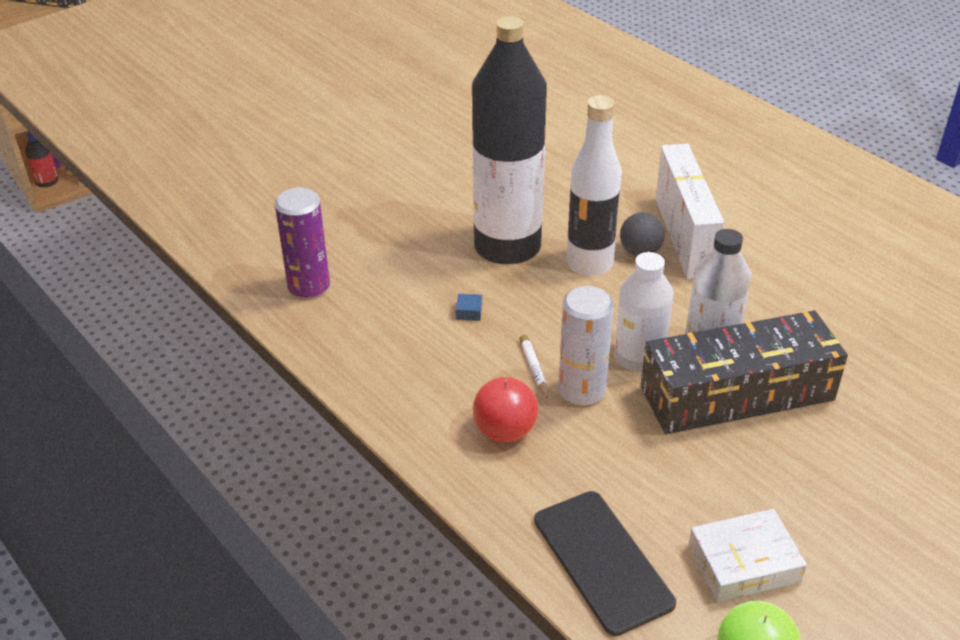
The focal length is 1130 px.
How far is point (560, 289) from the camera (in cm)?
140.0
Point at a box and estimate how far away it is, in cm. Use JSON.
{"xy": [746, 555], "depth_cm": 106.3}
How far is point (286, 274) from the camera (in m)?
1.377
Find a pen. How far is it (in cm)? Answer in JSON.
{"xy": [534, 364], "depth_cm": 128.5}
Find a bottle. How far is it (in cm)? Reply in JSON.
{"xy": [594, 194], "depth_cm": 133.8}
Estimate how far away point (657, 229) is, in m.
1.413
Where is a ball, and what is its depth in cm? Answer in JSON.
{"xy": [642, 234], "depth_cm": 140.8}
